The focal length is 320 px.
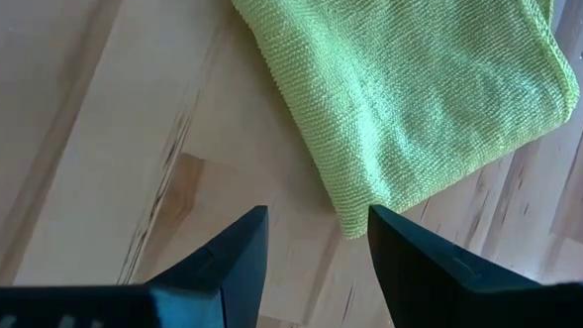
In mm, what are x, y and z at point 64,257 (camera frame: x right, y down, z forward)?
(-98, 40, 137)

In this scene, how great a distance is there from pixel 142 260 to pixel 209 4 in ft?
0.395

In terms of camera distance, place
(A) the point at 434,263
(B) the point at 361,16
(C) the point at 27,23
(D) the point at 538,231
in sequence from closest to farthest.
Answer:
1. (A) the point at 434,263
2. (C) the point at 27,23
3. (B) the point at 361,16
4. (D) the point at 538,231

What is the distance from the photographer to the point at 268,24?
0.141 m

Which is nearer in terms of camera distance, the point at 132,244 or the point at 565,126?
the point at 132,244

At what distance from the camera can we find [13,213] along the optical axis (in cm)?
13.2

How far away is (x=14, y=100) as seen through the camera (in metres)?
0.130

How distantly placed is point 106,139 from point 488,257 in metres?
0.215

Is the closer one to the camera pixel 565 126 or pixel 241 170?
pixel 241 170

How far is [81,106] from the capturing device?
0.136 metres

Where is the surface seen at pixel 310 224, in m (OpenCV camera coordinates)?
(0.009, 0.031, 0.163)

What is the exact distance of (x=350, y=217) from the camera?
0.154 metres

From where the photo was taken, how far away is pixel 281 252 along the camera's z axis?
160 millimetres

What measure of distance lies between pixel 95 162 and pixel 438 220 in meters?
0.177

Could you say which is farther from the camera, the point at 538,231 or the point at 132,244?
the point at 538,231

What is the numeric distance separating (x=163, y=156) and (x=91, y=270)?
59 millimetres

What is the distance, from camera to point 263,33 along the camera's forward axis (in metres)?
0.142

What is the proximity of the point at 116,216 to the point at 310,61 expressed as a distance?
0.110 m

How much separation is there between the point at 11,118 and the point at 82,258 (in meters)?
0.065

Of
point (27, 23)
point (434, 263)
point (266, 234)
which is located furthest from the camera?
point (27, 23)

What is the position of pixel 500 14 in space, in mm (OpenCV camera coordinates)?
(113, -81, 173)

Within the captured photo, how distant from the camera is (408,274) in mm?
78

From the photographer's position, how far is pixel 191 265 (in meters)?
0.065
